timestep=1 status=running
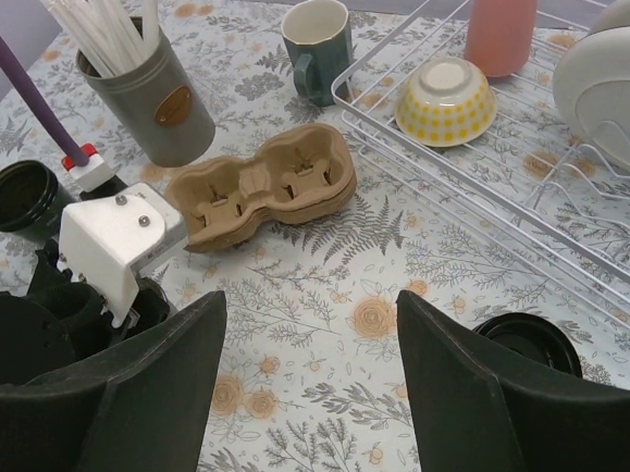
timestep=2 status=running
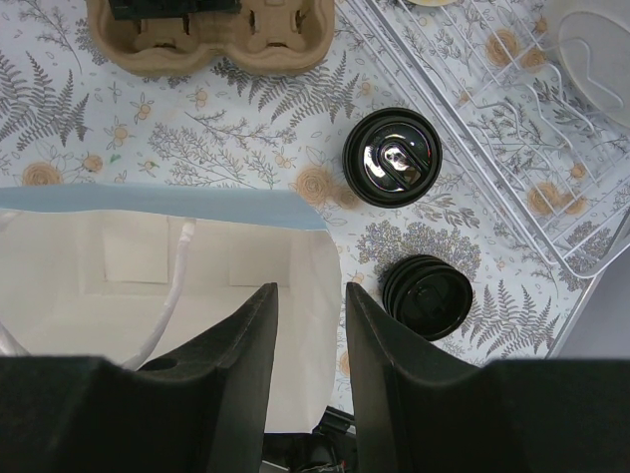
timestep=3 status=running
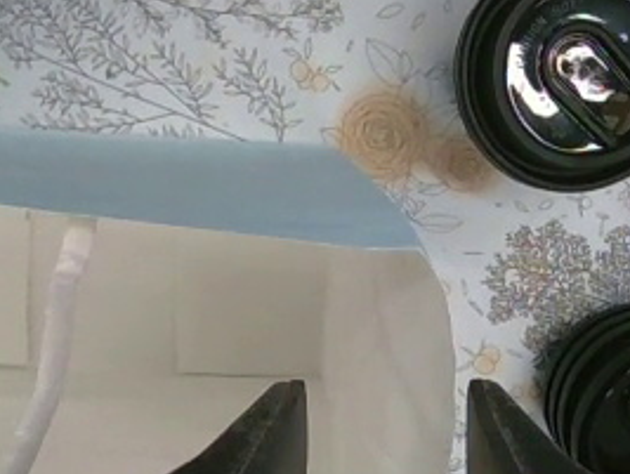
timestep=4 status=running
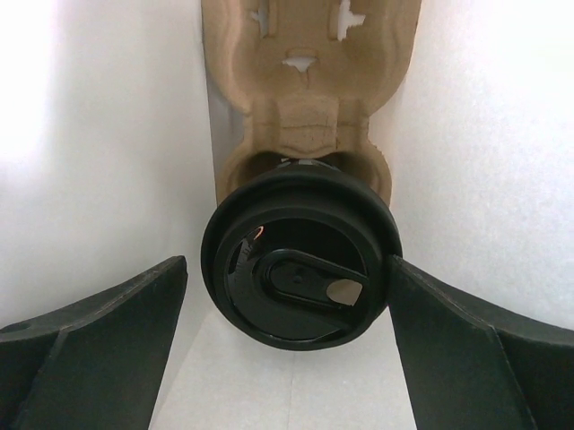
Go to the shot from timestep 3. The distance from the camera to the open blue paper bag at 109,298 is 17.2 in.
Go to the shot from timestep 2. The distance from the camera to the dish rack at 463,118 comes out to 17.7 in.
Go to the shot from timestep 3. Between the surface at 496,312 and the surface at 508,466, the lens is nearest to the surface at 508,466.
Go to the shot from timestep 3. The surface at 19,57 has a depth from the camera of 16.8 in.
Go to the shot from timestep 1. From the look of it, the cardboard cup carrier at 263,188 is 18.2 in from the camera.
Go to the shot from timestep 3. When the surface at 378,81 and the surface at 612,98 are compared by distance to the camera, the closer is the surface at 612,98.
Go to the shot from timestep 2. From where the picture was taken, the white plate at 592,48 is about 13.9 in away.
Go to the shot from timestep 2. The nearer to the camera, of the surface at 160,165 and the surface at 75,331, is the surface at 75,331.
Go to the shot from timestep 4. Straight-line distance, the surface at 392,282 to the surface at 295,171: 2.3 in.
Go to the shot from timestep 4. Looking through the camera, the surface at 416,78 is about 6.4 in away.
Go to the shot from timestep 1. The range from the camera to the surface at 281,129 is 23.2 in.
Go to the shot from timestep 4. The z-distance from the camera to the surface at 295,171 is 5.4 in.
